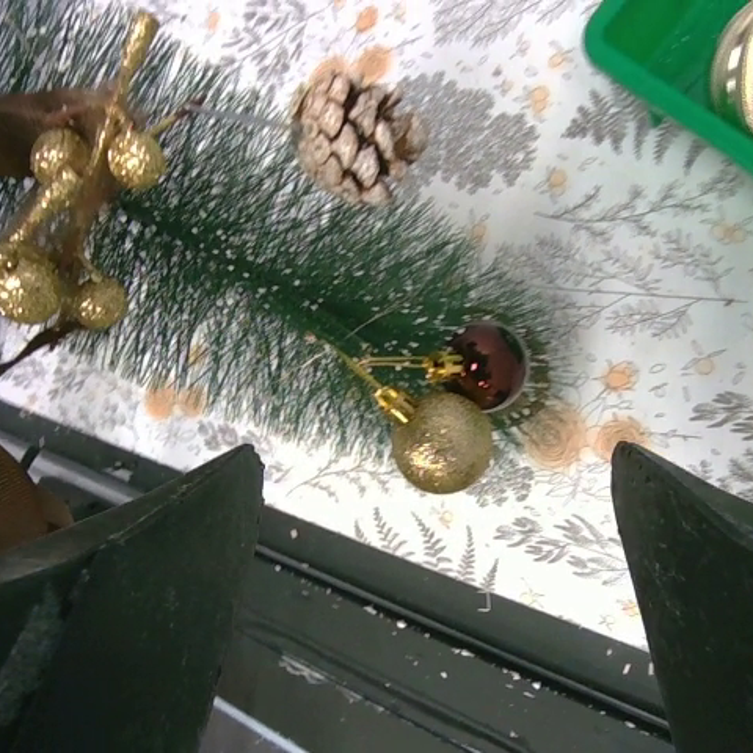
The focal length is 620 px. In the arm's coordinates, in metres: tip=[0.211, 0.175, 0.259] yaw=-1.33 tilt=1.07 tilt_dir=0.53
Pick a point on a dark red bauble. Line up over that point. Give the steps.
Dark red bauble: at (494, 356)
Where the gripper would land: (629, 461)
Gap right in the picture ≈ -0.016 m
Gap up in the picture ≈ 0.039 m
Picture right, in the arm's axes = (cos(yaw), sin(yaw)) = (cos(-1.33), sin(-1.33)) = (0.238, -0.971)
Picture up, in the arm's axes = (-sin(yaw), cos(yaw)) = (0.971, 0.238)
Move = gap right * picture right + gap up * picture up = -0.016 * (0.238, -0.971) + 0.039 * (0.971, 0.238) = (0.034, 0.025) m
Target = tip + move = (0.211, 0.175) + (0.034, 0.025) = (0.245, 0.200) m
Length of the move = sqrt(0.034^2 + 0.025^2) = 0.042 m
Already lined up (within 0.02 m)? 0.042 >= 0.02, so no
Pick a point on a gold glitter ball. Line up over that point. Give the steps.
Gold glitter ball: at (443, 451)
Where the gripper would land: (629, 461)
Gap right in the picture ≈ -0.029 m
Gap up in the picture ≈ 0.004 m
Picture right, in the arm's axes = (cos(yaw), sin(yaw)) = (cos(-1.33), sin(-1.33)) = (0.238, -0.971)
Picture up, in the arm's axes = (-sin(yaw), cos(yaw)) = (0.971, 0.238)
Move = gap right * picture right + gap up * picture up = -0.029 * (0.238, -0.971) + 0.004 * (0.971, 0.238) = (-0.003, 0.029) m
Target = tip + move = (0.211, 0.175) + (-0.003, 0.029) = (0.208, 0.204) m
Length of the move = sqrt((-0.003)^2 + 0.029^2) = 0.029 m
Already lined up (within 0.02 m)? 0.029 >= 0.02, so no
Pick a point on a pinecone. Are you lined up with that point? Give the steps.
Pinecone: at (356, 148)
Where the gripper would land: (629, 461)
Gap right in the picture ≈ -0.027 m
Gap up in the picture ≈ 0.089 m
Picture right, in the arm's axes = (cos(yaw), sin(yaw)) = (cos(-1.33), sin(-1.33)) = (0.238, -0.971)
Picture up, in the arm's axes = (-sin(yaw), cos(yaw)) = (0.971, 0.238)
Move = gap right * picture right + gap up * picture up = -0.027 * (0.238, -0.971) + 0.089 * (0.971, 0.238) = (0.080, 0.047) m
Target = tip + move = (0.211, 0.175) + (0.080, 0.047) = (0.291, 0.222) m
Length of the move = sqrt(0.080^2 + 0.047^2) = 0.093 m
Lined up (within 0.02 m)? 0.093 >= 0.02, so no
